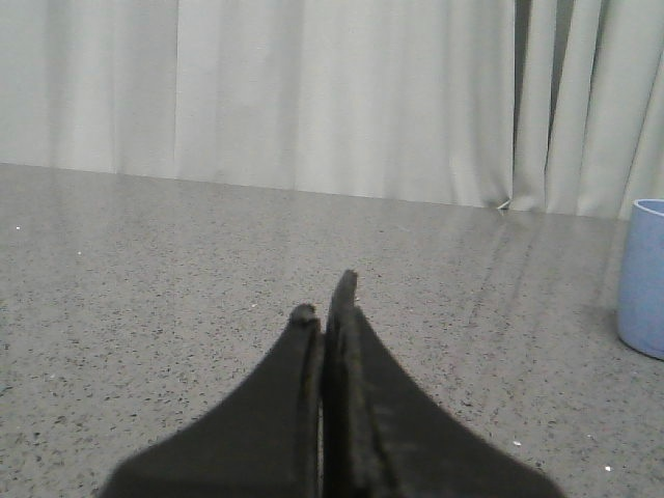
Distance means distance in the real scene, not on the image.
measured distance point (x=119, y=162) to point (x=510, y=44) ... 60.0 cm
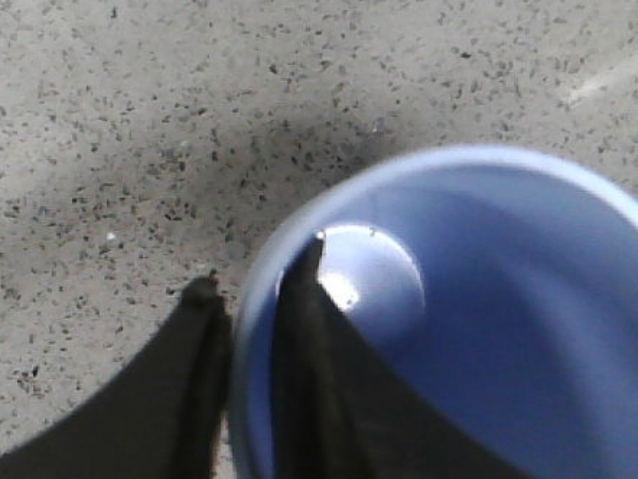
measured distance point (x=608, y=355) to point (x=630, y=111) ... 11.7 cm
